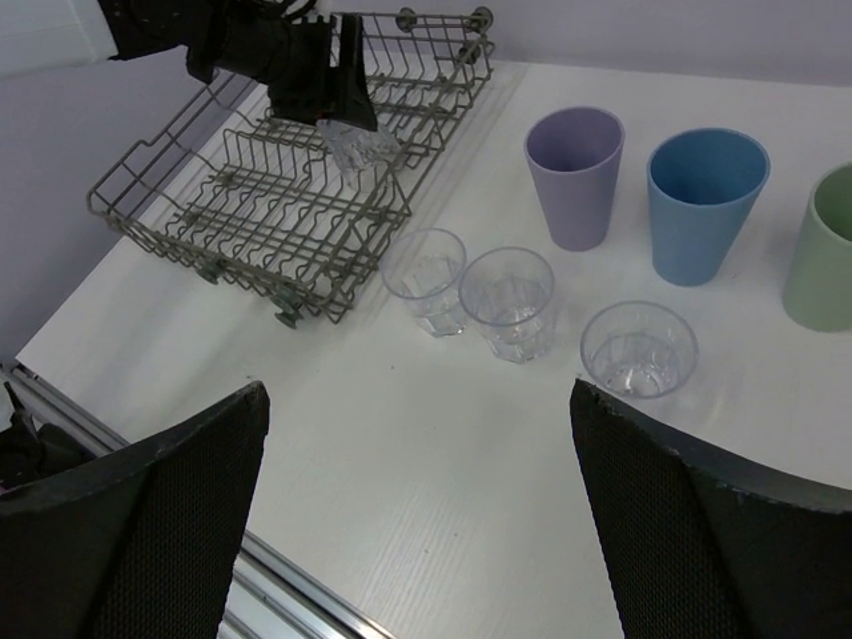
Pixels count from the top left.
In the camera view, is neither 'the gripper is right of the blue cup @ (x=708, y=173)' nor 'the blue cup @ (x=708, y=173) is left of the gripper' false?
No.
When listing objects in order starting from the image's right edge, does the blue cup @ (x=708, y=173) come before or after the gripper?
Before.
Of left or right, which half of the picture lacks the green cup @ (x=818, y=289)?
Left.
Is the gripper's horizontal pixel coordinate larger or smaller than the green cup @ (x=818, y=289)'s, when x is measured from the right edge of the camera image?
Larger.
Sweeping your gaze up the frame from its lower edge, which would you notice first, the blue cup @ (x=708, y=173) or the green cup @ (x=818, y=289)?
The green cup.
